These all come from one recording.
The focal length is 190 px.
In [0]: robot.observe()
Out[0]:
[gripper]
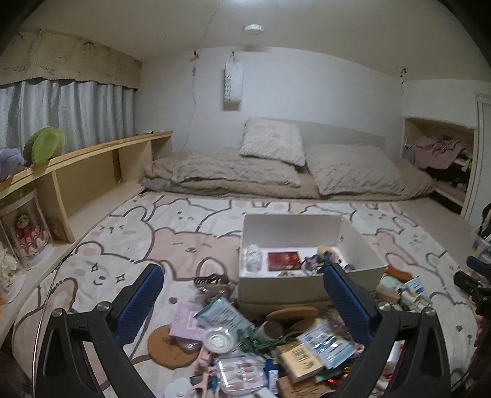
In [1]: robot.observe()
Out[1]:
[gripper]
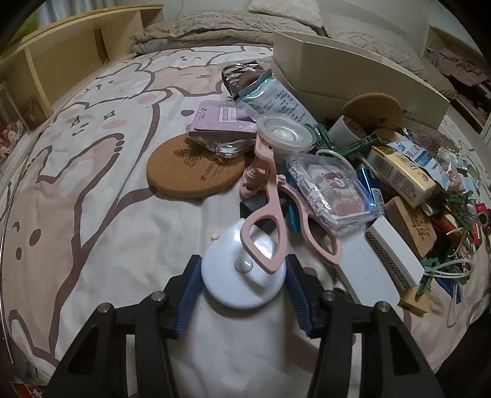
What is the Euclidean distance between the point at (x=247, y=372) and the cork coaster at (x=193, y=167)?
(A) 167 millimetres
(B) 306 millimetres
A
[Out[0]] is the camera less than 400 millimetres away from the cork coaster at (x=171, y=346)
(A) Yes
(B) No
A
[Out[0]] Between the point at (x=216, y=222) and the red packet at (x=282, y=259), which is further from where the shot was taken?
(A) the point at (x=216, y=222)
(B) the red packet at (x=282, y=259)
A
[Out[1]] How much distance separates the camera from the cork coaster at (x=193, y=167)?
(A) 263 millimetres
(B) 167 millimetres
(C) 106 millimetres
B
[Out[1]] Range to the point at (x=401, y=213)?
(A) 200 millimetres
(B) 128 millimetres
B
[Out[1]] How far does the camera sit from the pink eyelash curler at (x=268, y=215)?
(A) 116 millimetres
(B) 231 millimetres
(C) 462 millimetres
A
